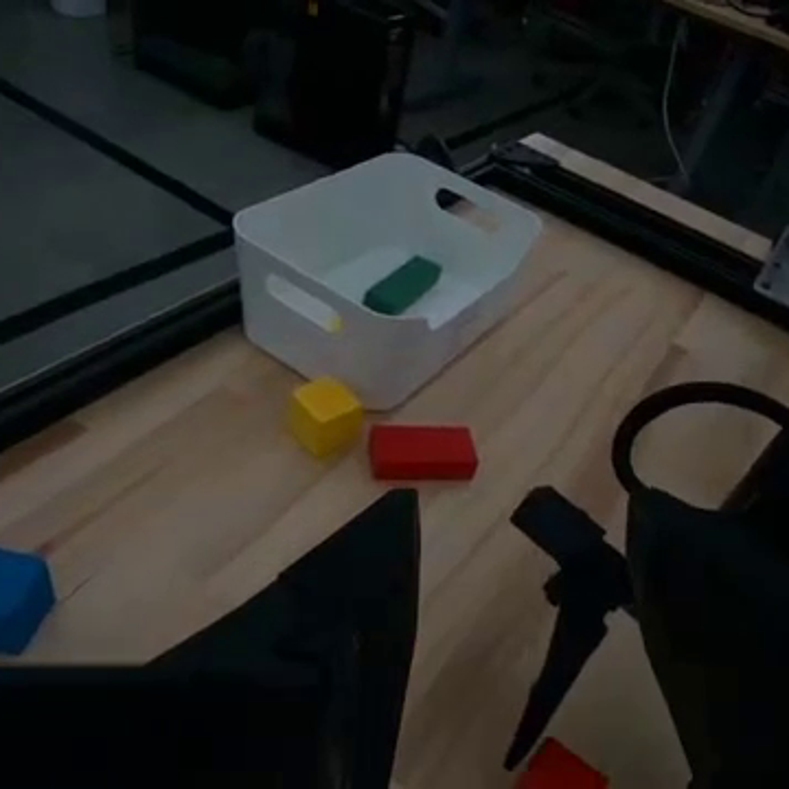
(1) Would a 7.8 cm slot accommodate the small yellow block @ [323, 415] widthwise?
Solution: Yep
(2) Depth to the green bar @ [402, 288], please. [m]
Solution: 0.533 m
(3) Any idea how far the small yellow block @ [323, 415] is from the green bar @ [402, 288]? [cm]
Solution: 16.7 cm
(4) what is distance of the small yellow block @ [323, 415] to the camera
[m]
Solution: 0.398 m
